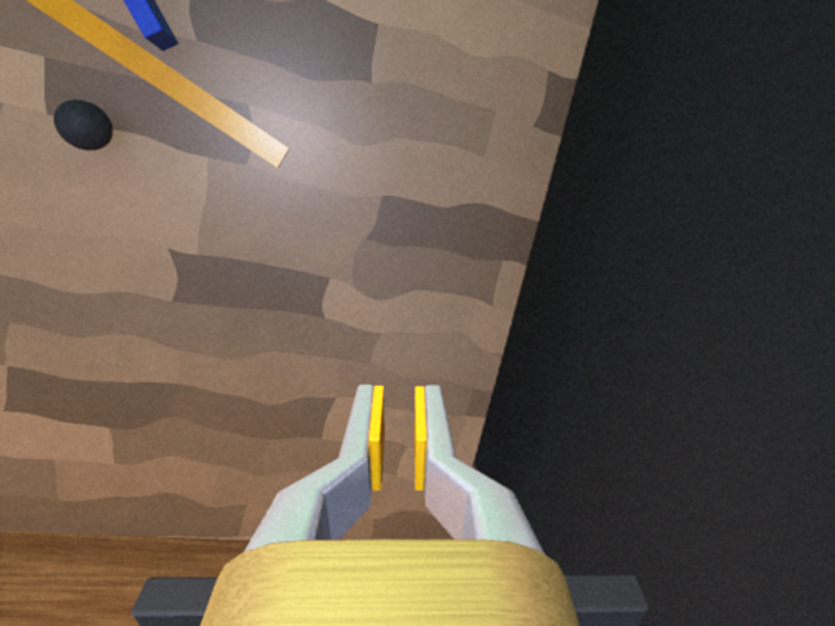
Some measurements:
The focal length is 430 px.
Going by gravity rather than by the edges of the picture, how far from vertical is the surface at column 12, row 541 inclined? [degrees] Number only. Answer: 0
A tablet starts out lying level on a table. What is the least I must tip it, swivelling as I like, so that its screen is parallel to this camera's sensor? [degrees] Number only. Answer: 19
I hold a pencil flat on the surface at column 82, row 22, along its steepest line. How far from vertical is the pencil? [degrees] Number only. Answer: 90
